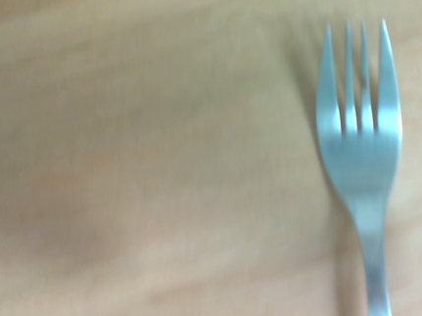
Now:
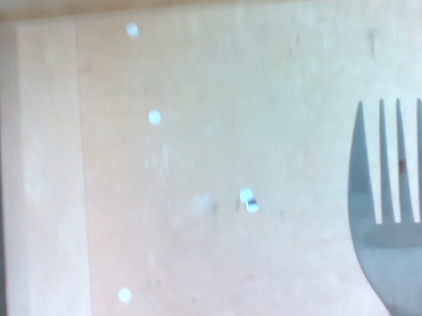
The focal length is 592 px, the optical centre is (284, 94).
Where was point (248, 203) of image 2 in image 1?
out of view
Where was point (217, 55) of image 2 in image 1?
out of view
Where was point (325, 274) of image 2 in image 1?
out of view
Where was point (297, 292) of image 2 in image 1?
out of view
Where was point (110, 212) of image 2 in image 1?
out of view
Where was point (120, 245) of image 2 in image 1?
out of view
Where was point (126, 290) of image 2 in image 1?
out of view
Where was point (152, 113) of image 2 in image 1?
out of view
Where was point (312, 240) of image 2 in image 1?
out of view
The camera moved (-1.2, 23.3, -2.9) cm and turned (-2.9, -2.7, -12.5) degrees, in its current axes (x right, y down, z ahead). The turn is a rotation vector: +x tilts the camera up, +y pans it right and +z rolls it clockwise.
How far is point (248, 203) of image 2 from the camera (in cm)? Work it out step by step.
Match in image 1: out of view, so can't triangulate
Depth by eye ~ 40.0 cm
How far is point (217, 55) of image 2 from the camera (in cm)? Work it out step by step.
Match in image 1: out of view, so can't triangulate
Depth by eye ~ 40.9 cm
